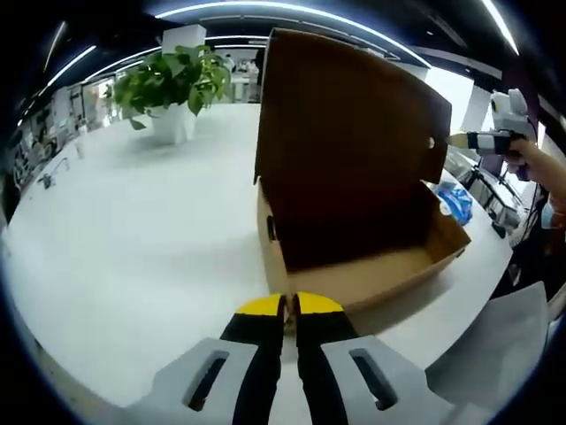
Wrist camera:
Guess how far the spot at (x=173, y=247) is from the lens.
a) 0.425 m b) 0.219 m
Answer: b)
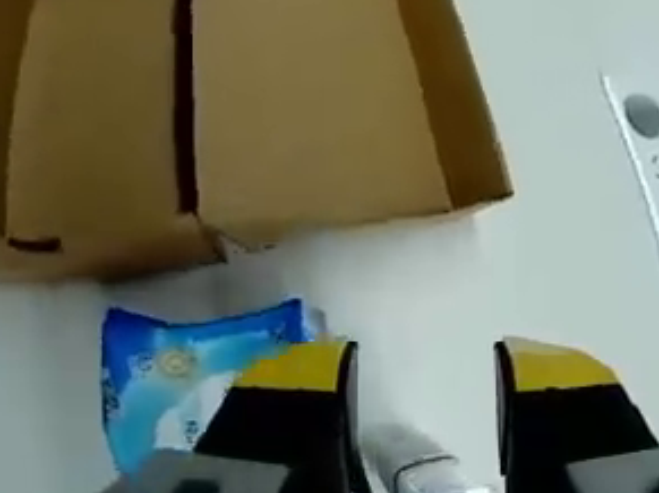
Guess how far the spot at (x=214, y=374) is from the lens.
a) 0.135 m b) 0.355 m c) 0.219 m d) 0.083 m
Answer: c)
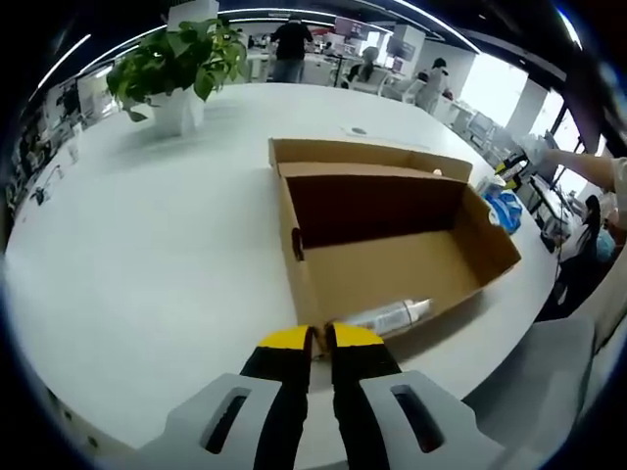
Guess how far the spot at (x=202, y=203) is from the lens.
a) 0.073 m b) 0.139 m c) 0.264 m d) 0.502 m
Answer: c)
